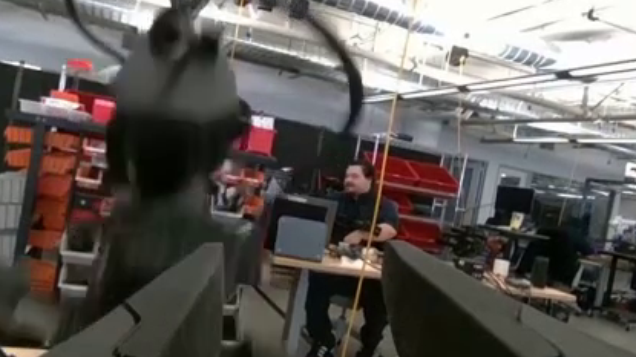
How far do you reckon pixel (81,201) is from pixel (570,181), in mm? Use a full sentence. The Euclidean distance from pixel (81,201) to pixel (570,181) measures 4757 mm.
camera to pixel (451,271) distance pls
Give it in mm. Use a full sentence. The estimated depth of pixel (451,271) from the camera is 91 mm.
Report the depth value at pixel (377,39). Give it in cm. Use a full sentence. In this image, the depth of pixel (377,39) is roughly 474.2 cm.
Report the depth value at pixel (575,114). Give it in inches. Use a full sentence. The z-distance from the camera to pixel (575,114) is 208.0 in.
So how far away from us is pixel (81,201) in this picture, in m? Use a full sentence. Measured from the camera, pixel (81,201) is 2.169 m away.
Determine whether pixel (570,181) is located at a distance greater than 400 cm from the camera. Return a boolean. True
